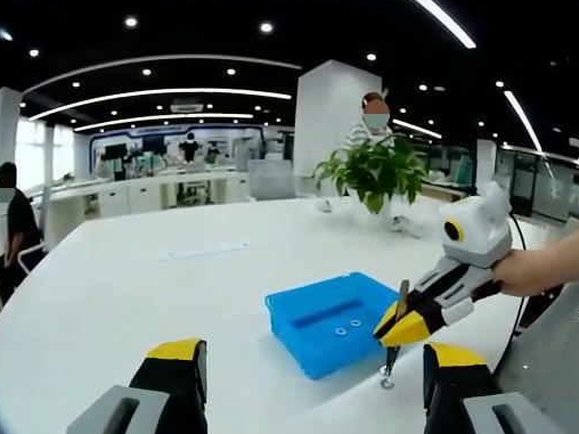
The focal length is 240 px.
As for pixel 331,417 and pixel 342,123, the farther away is pixel 342,123.
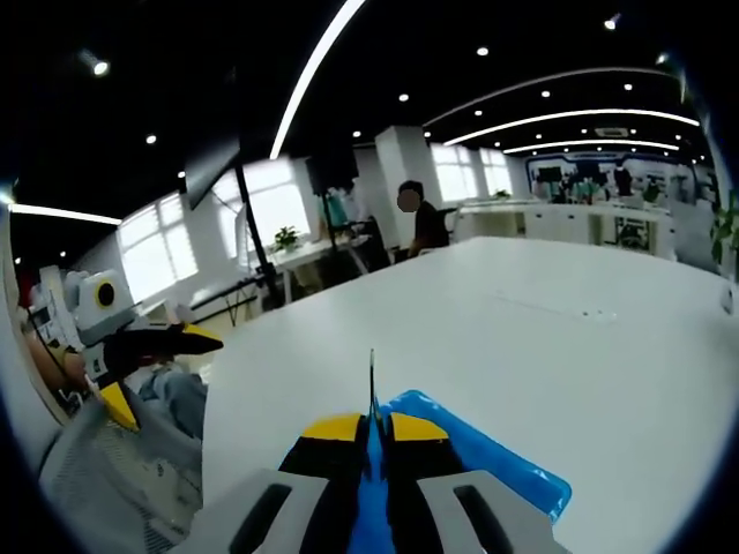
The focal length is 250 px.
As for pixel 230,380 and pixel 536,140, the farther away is pixel 536,140.
